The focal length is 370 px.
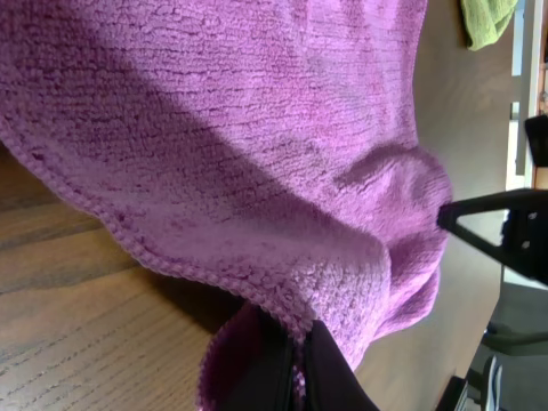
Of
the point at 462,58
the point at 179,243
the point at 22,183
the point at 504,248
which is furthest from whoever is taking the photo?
the point at 462,58

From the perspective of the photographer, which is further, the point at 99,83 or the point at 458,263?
the point at 458,263

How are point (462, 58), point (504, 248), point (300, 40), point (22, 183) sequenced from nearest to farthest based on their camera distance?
point (22, 183)
point (300, 40)
point (504, 248)
point (462, 58)

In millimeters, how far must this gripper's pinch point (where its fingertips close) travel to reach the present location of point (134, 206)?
75

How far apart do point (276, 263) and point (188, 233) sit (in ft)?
0.124

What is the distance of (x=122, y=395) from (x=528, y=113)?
1.058 metres

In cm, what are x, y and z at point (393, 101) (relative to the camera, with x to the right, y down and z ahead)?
(9.4, -8.2, 28.6)

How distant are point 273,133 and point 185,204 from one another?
64 mm

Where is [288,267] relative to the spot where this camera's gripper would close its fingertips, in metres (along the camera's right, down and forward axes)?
(0.001, -0.012, 0.035)

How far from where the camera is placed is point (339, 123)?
23.2cm

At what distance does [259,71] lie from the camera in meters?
0.179

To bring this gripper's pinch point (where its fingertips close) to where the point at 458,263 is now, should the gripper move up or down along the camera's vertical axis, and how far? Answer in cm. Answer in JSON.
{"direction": "down", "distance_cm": 4.7}

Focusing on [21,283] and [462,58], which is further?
[462,58]

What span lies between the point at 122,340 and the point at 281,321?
0.084 metres

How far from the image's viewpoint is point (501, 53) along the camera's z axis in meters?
0.585

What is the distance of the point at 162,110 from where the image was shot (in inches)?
5.69

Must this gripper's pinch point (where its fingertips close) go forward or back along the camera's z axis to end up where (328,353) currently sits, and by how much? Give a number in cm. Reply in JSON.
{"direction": "back", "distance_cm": 2.2}

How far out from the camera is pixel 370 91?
0.258 metres

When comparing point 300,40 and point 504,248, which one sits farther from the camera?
point 504,248

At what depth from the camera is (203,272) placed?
0.119 m

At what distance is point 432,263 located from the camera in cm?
27.0

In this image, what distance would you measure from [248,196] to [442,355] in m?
0.446

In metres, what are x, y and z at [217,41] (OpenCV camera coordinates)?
(-0.024, -0.070, 0.159)

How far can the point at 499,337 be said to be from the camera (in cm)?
169.5

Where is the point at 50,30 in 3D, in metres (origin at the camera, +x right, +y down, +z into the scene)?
(-0.066, -0.052, 0.113)

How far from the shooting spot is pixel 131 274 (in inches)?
5.64

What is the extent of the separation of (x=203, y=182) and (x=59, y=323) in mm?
73
